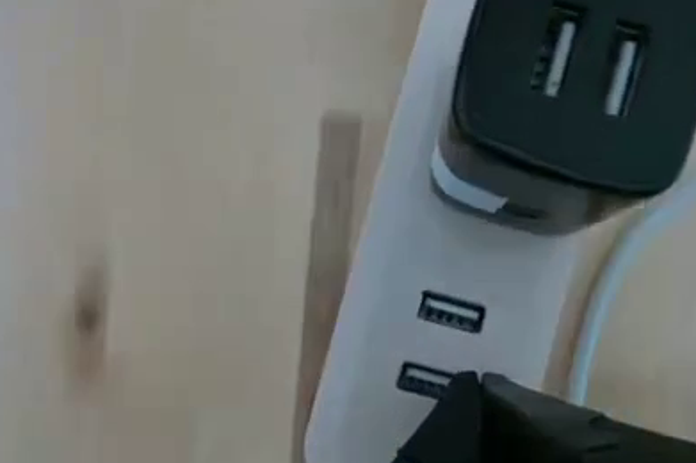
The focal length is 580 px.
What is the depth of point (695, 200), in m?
0.16
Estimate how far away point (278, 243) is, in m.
0.15
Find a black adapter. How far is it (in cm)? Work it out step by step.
Pixel: (588, 54)
Endpoints: (460, 63), (695, 126)
Size in the image = sqrt((695 - 460)**2 + (126 - 63)**2) = 243 px
Physical size ~ 3.4 cm
Distance = focal length * physical size / size in the image = 580 * 3.4 / 243 = 8.1 cm
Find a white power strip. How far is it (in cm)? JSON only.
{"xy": [429, 248], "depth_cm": 11.3}
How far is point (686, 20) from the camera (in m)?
0.08
